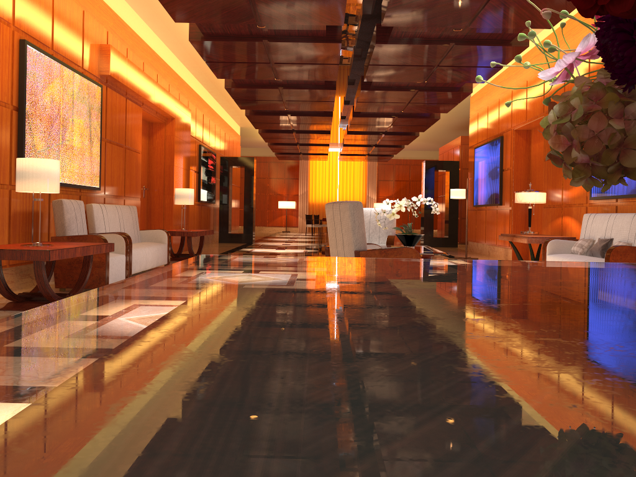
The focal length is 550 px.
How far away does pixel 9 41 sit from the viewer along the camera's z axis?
5432 mm

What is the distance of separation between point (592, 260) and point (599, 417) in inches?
268

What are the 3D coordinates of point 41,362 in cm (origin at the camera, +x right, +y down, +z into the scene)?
(-17, 9, 34)

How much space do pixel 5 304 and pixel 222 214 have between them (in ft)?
36.3

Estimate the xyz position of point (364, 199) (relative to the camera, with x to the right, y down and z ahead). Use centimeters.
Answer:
(233, -87, 2740)

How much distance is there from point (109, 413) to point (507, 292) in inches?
22.1

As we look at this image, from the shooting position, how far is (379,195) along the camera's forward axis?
27.5 m

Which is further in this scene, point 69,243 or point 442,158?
point 442,158

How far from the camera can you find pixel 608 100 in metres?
0.53

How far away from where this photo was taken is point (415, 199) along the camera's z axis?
20.9ft

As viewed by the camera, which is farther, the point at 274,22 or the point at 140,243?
the point at 140,243

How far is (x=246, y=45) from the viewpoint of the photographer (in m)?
7.93

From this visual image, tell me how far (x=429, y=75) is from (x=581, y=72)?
243cm

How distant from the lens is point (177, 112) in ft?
36.9

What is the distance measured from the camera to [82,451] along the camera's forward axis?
21 cm

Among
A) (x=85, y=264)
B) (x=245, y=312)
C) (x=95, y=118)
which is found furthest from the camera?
(x=95, y=118)

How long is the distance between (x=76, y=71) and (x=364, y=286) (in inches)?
277

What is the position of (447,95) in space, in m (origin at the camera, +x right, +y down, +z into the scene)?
(2.58, -2.41, 10.99)

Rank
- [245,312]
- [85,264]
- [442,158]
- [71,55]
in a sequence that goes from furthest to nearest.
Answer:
[442,158] → [71,55] → [85,264] → [245,312]

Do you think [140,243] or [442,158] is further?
[442,158]

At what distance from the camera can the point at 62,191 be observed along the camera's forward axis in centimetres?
666

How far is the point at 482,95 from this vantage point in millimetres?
13228

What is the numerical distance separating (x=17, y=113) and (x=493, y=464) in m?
6.35
